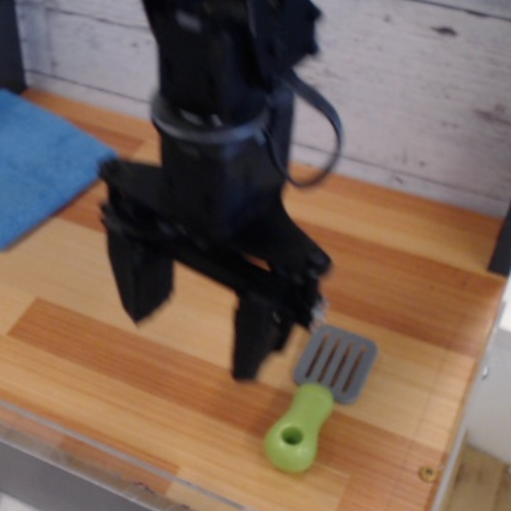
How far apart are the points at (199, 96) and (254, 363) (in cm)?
10.8
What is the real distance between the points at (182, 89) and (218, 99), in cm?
1.4
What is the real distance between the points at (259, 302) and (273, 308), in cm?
0.5
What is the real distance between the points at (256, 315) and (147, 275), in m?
0.065
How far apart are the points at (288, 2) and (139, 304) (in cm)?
14.9
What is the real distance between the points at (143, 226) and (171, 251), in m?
0.015
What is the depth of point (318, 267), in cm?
29.2
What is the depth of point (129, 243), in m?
0.337
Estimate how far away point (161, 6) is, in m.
0.267
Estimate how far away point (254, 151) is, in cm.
29.8
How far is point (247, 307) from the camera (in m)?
0.310
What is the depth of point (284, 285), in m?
0.304
